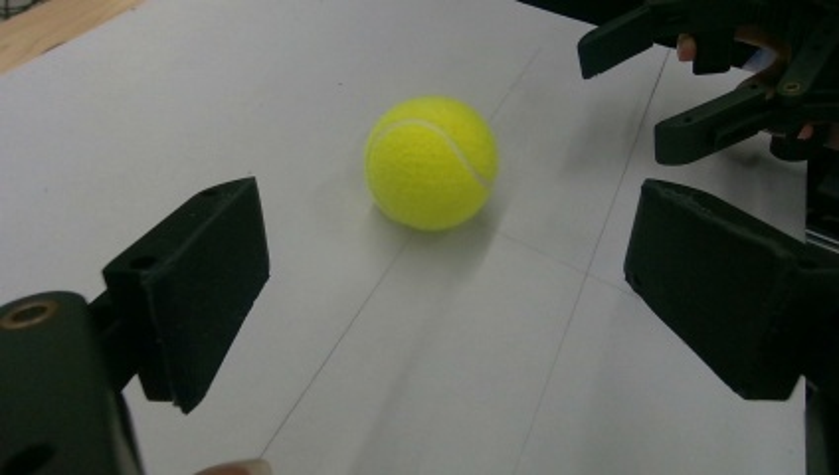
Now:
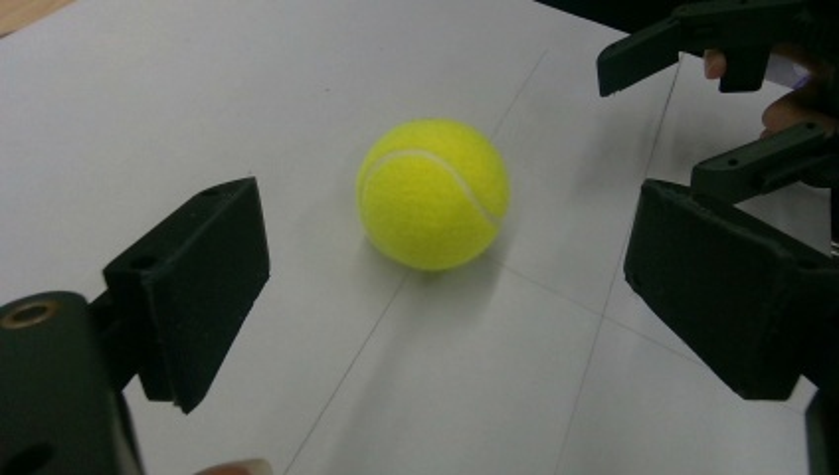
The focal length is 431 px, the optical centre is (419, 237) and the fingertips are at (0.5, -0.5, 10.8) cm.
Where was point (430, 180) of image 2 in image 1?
[426, 143]
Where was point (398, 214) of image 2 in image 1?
[399, 174]
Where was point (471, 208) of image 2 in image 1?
[462, 168]
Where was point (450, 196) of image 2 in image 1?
[443, 157]
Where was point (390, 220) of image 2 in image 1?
[392, 180]
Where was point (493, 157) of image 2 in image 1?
[482, 127]
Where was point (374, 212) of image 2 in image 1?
[379, 174]
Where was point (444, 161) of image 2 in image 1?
[438, 127]
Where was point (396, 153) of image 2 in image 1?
[397, 123]
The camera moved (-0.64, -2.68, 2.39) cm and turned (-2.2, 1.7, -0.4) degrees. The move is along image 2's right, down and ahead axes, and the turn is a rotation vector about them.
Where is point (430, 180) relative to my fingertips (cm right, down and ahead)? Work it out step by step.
Match in image 1: (426, 143)
Lens distortion: small
Without the rotation = (426, 143) rotated by (2.2, -1.7, 0.4) degrees = (414, 126)
Disparity in y = 126 - 180 = -54 px
Pixels from centre = 126 - 237 = -111 px
Depth = (focal length * move down - pixels from centre * move ahead) / disparity = (431 * (-2.68) - (-111) * 2.39) / (-54) = (-1155.08 - (-265.29)) / (-54) = -889.79 / (-54) = 16.5 cm
Right of the camera = (x - centre x) * depth / focal length = (430 - 419) * 16.5 / 431 = 0.4 cm
Down from the camera = (y - centre y) * depth / focal length = (180 - 237) * 16.5 / 431 = -2.2 cm
Offset = (right, down, depth) - fingertips = (0.4, -2.2, 16.5) - (0.5, -0.5, 10.8) = (-0.1, -1.7, 5.7) cm
Is that point where the fingertips would close? no
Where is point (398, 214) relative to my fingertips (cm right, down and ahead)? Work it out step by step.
Match in image 1: (399, 174)
Lens distortion: small
Without the rotation = (399, 174) rotated by (2.2, -1.7, 0.4) degrees = (386, 157)
Disparity in y = 157 - 214 = -57 px
Pixels from centre = 157 - 237 = -80 px
Depth = (focal length * move down - pixels from centre * move ahead) / disparity = (431 * (-2.68) - (-80) * 2.39) / (-57) = (-1155.08 - (-191.2)) / (-57) = -963.88 / (-57) = 16.9 cm
Right of the camera = (x - centre x) * depth / focal length = (398 - 419) * 16.9 / 431 = -0.8 cm
Down from the camera = (y - centre y) * depth / focal length = (214 - 237) * 16.9 / 431 = -0.9 cm
Offset = (right, down, depth) - fingertips = (-0.8, -0.9, 16.9) - (0.5, -0.5, 10.8) = (-1.3, -0.4, 6.1) cm
Is that point where the fingertips would close? no
